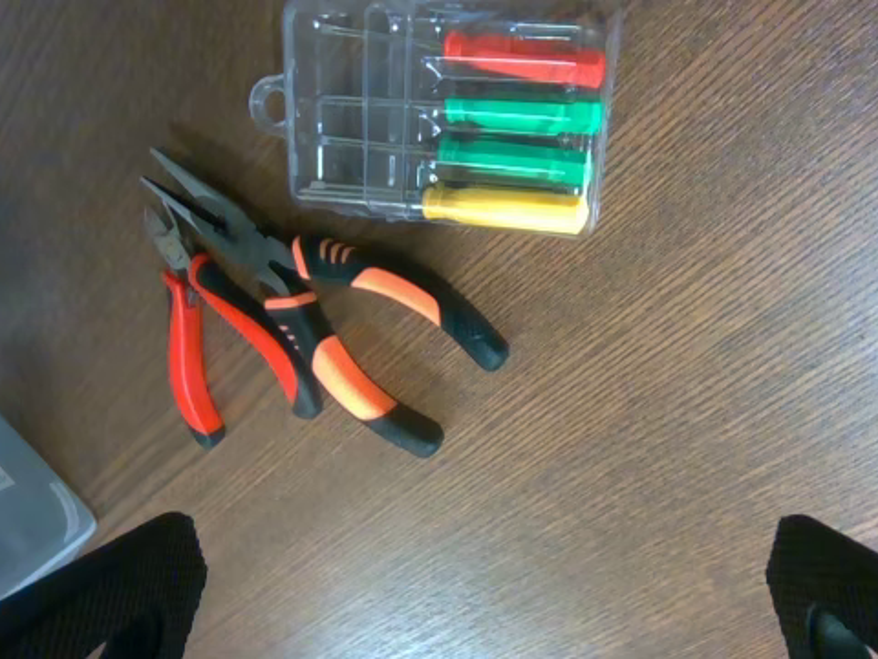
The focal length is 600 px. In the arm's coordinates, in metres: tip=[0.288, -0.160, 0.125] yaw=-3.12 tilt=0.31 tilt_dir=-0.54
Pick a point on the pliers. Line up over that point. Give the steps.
Pliers: pixel (299, 262)
Spot straight below the gripper: (580, 328)
Offset right in the image ≈ -0.106 m
Offset up in the image ≈ 0.022 m
Image right, in the arm's axes = (cos(yaw), sin(yaw)) = (cos(-3.12), sin(-3.12)) = (-1.000, -0.022)
Image up, in the arm's axes = (-sin(yaw), cos(yaw)) = (0.022, -1.000)
Move = offset right * image right + offset up * image up = -0.106 * (-1.000, -0.022) + 0.022 * (0.022, -1.000) = (0.106, -0.020) m
Goal = tip + move = (0.288, -0.160) + (0.106, -0.020) = (0.394, -0.180) m
Length of the move = sqrt(0.106^2 + (-0.020)^2) = 0.108 m
Lined up to begin with (within 0.02 m)? 0.108 >= 0.02, so no
